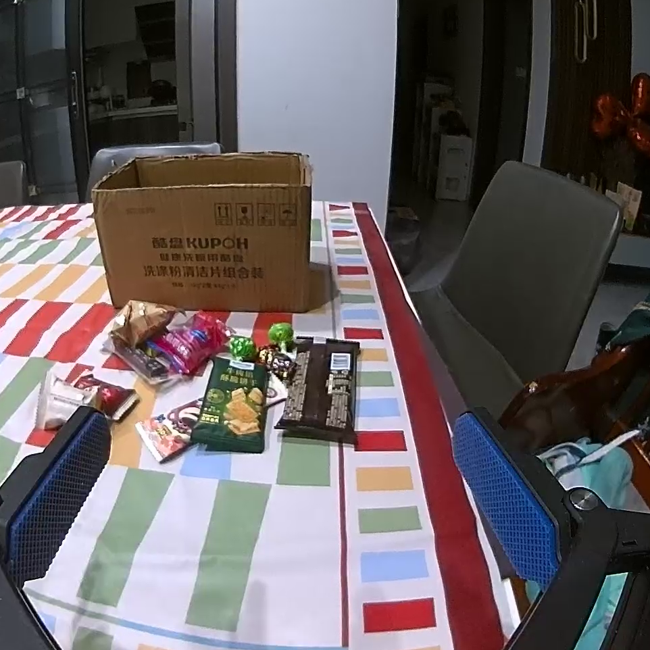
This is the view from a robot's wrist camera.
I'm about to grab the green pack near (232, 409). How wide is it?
I'd say 4.9 centimeters.
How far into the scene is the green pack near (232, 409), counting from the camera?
Close to 30.9 centimeters.
